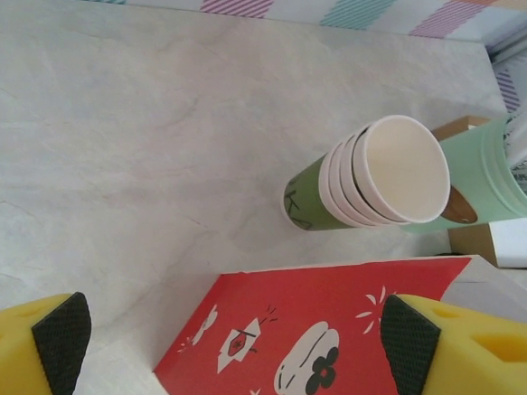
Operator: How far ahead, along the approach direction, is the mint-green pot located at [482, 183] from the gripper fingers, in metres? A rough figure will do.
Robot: 0.24 m or so.
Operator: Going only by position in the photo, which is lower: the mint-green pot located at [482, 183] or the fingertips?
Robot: In the photo, the fingertips appear lower than the mint-green pot located at [482, 183].
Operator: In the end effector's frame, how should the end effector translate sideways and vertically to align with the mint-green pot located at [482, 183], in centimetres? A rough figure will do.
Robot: Go 25 cm to the right and 8 cm down.
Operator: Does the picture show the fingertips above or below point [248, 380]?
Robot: The fingertips appear above point [248, 380] in the picture.
